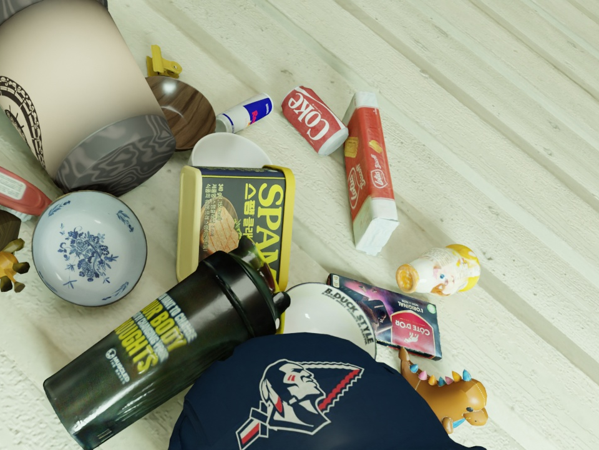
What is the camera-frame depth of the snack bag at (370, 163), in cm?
77.0
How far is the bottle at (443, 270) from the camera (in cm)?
72.1
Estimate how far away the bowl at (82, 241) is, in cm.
57.4
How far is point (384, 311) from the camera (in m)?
0.676
